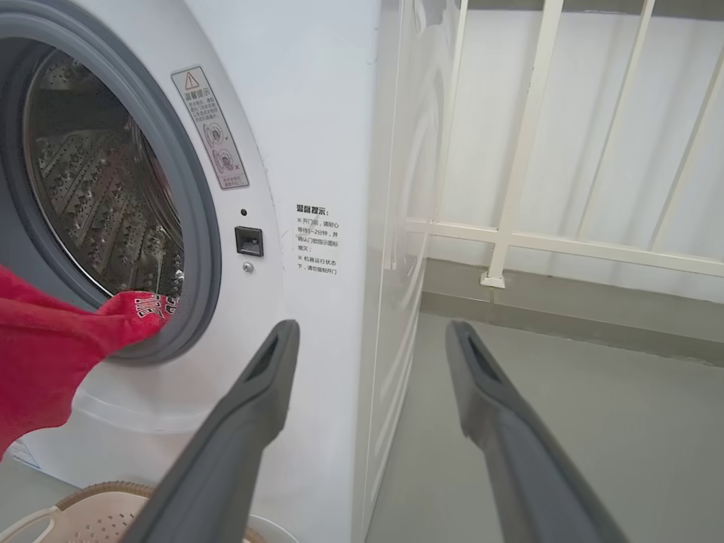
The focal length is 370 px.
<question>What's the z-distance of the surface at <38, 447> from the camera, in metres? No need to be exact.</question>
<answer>Around 0.49 metres</answer>
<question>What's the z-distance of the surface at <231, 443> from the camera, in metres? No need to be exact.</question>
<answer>Around 0.07 metres</answer>
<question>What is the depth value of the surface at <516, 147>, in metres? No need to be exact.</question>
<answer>Around 0.92 metres</answer>
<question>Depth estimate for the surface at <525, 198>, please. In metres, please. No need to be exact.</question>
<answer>Around 1.03 metres</answer>
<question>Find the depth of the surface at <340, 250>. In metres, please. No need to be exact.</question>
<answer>Around 0.24 metres</answer>
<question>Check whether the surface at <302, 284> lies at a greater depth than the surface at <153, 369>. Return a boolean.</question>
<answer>False</answer>
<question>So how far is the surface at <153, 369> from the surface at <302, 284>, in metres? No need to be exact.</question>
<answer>Around 0.23 metres</answer>
